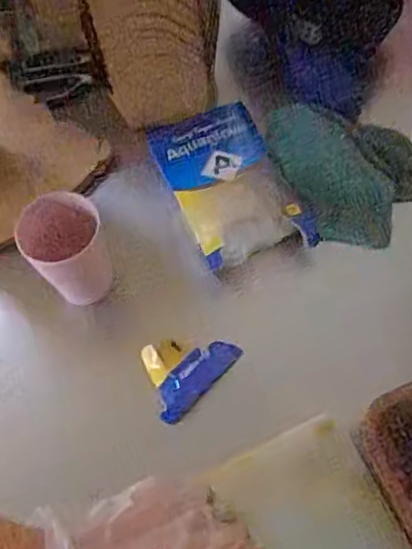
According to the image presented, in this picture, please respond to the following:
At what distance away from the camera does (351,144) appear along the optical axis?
1.956 feet

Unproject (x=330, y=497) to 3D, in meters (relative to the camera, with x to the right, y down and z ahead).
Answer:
(0.098, 0.175, 0.481)

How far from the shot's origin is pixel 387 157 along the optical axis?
0.594 meters

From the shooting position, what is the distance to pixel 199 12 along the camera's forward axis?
0.574 metres

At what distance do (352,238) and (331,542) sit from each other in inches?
10.87

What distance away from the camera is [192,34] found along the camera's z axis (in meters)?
0.598

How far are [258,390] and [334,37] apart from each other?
50.4 centimetres

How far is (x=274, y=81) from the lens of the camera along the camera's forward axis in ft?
2.303

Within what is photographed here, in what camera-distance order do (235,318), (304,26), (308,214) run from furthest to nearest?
(235,318) > (304,26) > (308,214)

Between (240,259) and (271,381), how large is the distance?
367 mm

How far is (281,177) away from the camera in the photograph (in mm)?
595

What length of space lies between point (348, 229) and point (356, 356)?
34.9 centimetres

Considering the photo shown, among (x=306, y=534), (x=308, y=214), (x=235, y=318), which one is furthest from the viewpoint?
(x=235, y=318)

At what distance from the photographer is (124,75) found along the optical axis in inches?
24.84

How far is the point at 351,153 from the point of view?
0.593 m

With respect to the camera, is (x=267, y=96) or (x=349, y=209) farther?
(x=267, y=96)

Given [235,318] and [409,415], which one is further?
[235,318]

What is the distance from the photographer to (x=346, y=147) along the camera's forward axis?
59.6cm

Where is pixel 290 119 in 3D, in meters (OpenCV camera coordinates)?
(0.089, -0.164, 0.634)

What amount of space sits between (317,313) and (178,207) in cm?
35.5

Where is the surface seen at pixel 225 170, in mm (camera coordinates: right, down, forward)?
(21, -107, 620)

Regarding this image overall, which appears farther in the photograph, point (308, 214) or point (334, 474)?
point (308, 214)

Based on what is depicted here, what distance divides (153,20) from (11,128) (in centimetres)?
25.0
